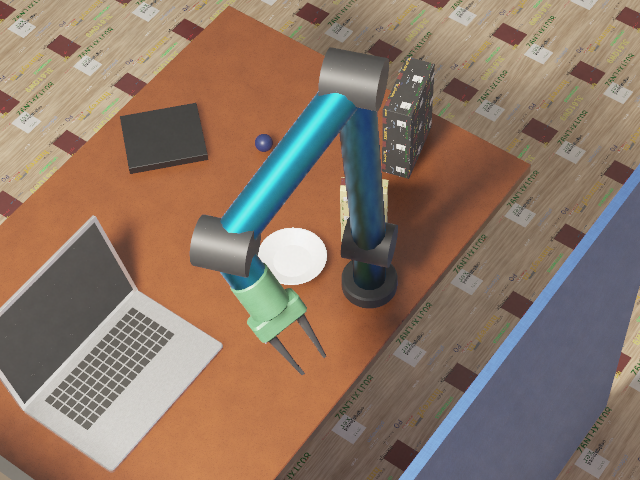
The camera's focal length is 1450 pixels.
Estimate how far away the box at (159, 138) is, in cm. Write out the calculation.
True size: about 17.0 cm
Opposite edges: (125, 145), (202, 131)
Size in pixels = sqrt((202 - 125)^2 + (145 - 131)^2) = 78 px
Depth = focal length * true size / size in pixels = 1450 * 17.0 / 78 = 316.0 cm
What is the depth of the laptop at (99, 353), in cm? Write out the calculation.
True size: about 36.5 cm
Opposite edges: (27, 281), (162, 416)
Size in pixels = sqrt((162 - 27)^2 + (416 - 281)^2) = 191 px
Depth = focal length * true size / size in pixels = 1450 * 36.5 / 191 = 277.1 cm
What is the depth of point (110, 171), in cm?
316.2
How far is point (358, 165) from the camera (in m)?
2.498
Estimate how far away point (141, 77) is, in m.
4.362
